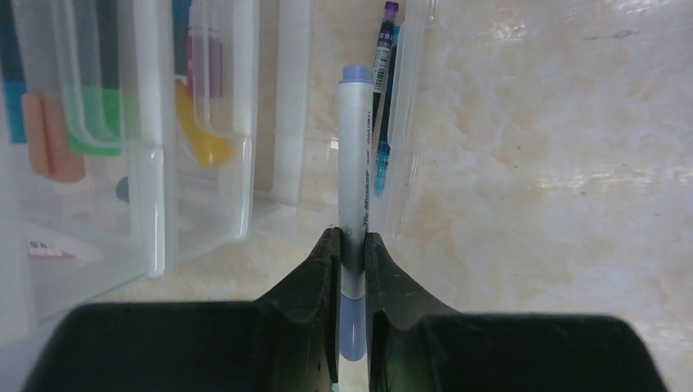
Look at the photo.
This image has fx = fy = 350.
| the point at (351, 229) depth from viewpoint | 14.0 centimeters |
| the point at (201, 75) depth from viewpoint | 19.7 centimeters |
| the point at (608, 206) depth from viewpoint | 21.7 centimeters |
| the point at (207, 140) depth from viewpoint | 21.4 centimeters |
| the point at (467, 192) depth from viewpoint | 25.1 centimeters |
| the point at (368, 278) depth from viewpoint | 10.6 centimeters |
